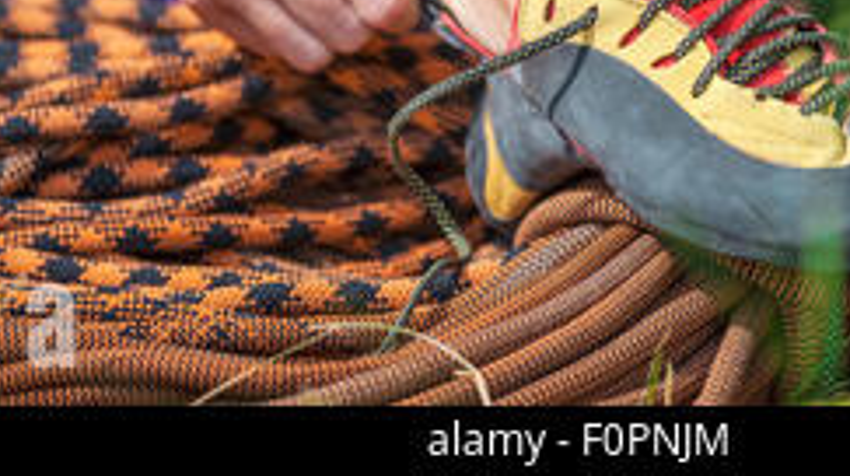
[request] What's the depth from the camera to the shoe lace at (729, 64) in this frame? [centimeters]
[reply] By my estimate, the shoe lace at (729, 64) is 103.4 centimetres from the camera.
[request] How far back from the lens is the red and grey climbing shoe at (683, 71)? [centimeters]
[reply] The range from the camera to the red and grey climbing shoe at (683, 71) is 102.7 centimetres.
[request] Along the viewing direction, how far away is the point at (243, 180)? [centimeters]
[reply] In camera coordinates, the point at (243, 180) has a depth of 112.8 centimetres.
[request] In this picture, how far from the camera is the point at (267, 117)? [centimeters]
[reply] The depth of the point at (267, 117) is 117.9 centimetres.
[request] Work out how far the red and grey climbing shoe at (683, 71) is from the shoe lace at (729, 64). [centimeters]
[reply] The shoe lace at (729, 64) lies at a distance from the red and grey climbing shoe at (683, 71) of about 2.1 centimetres.
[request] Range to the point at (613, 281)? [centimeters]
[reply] Looking through the camera, the point at (613, 281) is about 104.0 centimetres away.
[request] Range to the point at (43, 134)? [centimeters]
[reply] The distance from the camera to the point at (43, 134) is 112.2 centimetres.
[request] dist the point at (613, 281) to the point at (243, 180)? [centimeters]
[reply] Straight-line distance, the point at (613, 281) to the point at (243, 180): 19.5 centimetres.
